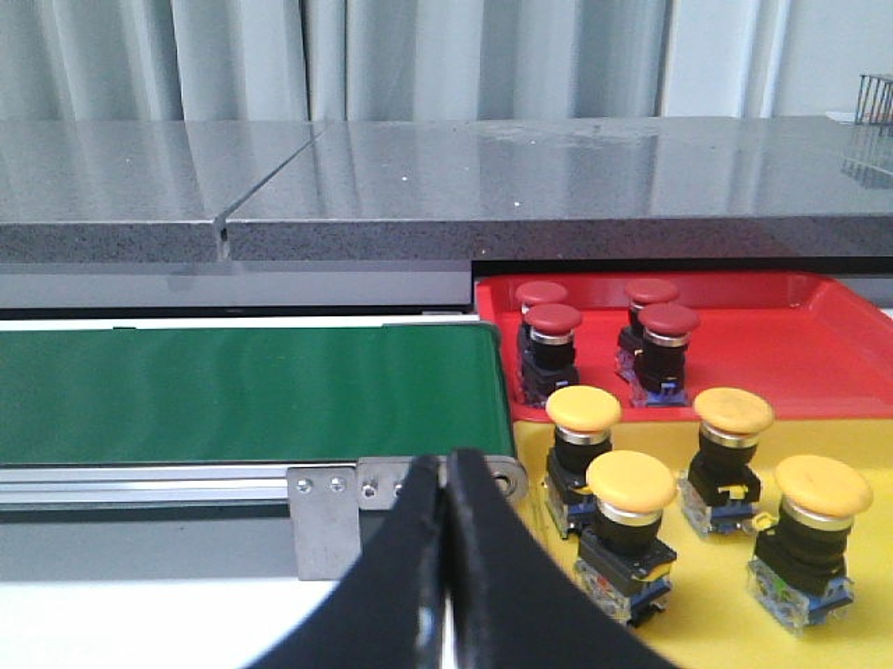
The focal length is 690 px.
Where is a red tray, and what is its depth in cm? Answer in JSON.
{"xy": [791, 337], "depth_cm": 58.9}
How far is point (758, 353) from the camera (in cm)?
56.6
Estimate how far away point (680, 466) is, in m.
0.43
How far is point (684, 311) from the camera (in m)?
0.46
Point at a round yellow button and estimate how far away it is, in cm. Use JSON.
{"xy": [628, 480], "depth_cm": 30.2}
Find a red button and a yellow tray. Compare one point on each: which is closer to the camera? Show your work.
Red button: at (550, 319), depth ≈ 45.3 cm
Yellow tray: at (715, 626), depth ≈ 32.3 cm
Compare the depths: 32.3 < 45.3
Closer to the camera: yellow tray
